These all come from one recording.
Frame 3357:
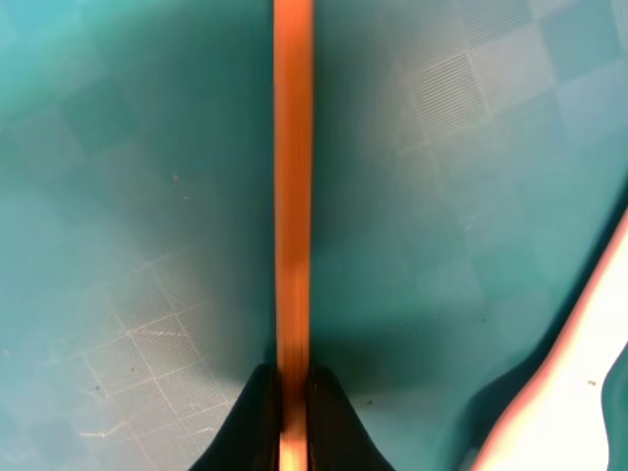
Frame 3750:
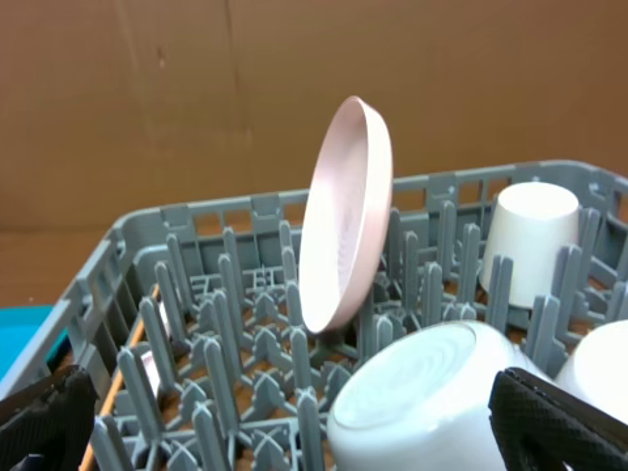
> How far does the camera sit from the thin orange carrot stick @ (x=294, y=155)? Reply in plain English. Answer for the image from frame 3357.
Roughly 0.083 meters.
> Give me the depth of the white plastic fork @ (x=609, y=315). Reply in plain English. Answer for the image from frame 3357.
I'd estimate 0.089 meters.
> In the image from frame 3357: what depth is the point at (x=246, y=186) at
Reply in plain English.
About 0.086 meters.
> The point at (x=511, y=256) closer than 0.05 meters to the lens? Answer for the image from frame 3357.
no
